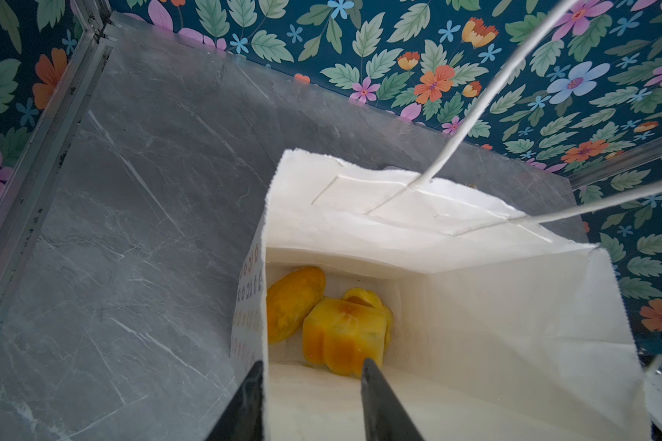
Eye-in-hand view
Relative to the gripper, the block loaf near 345,333 is on the right.
The sideways direction that takes the gripper toward the oval roll near 294,302 is left.
